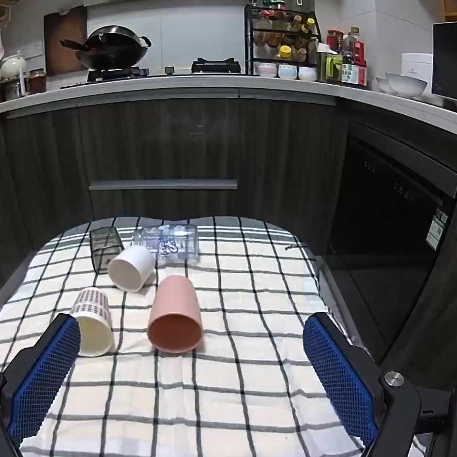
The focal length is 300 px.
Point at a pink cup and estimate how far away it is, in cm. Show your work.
Position in the image: (175, 330)
Edges: (150, 314), (200, 314)
Size in pixels = 200 − 150 = 50 px
True size ≈ 6.4 cm
Distance from the camera = focal length × true size / size in pixels = 300 × 6.4 / 50 = 38.4 cm
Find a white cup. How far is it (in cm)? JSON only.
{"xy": [131, 267], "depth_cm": 48.2}
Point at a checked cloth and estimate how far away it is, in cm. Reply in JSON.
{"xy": [228, 435], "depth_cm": 28.0}
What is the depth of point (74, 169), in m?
1.126
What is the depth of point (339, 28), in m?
1.095
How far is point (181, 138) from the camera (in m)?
1.043
